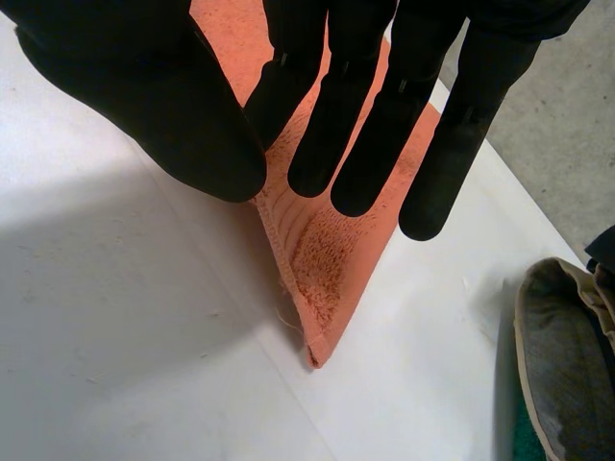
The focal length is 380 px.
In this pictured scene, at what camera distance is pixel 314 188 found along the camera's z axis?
0.452ft

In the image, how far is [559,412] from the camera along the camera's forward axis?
0.623ft

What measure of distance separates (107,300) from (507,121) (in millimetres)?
594

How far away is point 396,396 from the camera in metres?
0.170

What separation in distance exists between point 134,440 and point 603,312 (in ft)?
0.839

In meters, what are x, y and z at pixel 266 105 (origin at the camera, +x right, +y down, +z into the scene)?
(-0.013, -0.043, 0.132)

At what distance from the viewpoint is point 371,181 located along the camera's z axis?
0.132 m

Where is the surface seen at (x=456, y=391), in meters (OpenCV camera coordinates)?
(0.081, 0.087, 0.199)

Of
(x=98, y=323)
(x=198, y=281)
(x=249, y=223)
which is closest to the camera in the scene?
(x=98, y=323)

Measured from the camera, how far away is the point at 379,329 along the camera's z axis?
0.187 m

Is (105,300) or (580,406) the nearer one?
(105,300)

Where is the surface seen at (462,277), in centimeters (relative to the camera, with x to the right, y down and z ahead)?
(11.4, 3.6, 27.1)

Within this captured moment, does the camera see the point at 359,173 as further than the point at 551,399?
No

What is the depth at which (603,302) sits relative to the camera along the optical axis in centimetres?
22.4

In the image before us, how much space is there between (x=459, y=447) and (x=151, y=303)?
157mm

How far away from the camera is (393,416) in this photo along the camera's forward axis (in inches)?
6.43

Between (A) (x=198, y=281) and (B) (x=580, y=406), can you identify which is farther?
(B) (x=580, y=406)

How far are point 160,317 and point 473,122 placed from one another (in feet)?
0.384

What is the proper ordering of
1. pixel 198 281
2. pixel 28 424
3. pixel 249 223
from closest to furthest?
1. pixel 28 424
2. pixel 198 281
3. pixel 249 223

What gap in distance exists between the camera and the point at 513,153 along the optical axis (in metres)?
0.562

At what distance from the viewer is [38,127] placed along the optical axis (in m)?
0.137

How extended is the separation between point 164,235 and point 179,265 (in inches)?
0.52
